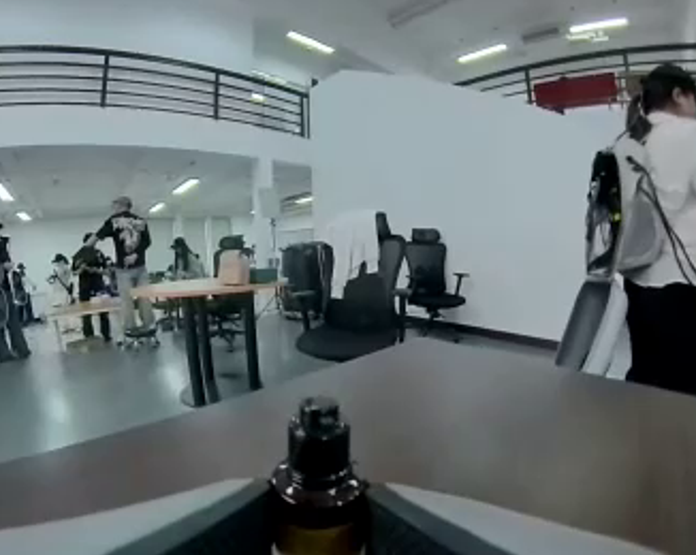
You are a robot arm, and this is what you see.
Q1. Seen from the camera, which is farther off, the small amber bottle @ x=321, y=553 or the surface at x=483, y=152?
A1. surface at x=483, y=152

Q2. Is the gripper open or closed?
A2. Closed on a dark object

Q3. distance from camera to the surface at x=156, y=391? Give it in m. Digits only.
A3. 2.033

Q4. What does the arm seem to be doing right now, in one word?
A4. Holding

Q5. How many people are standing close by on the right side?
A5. There is one person on the right.

Q6. Length of the straight line joining the surface at x=156, y=391 and the surface at x=504, y=474? Give it in m. Digits only.
A6. 2.495

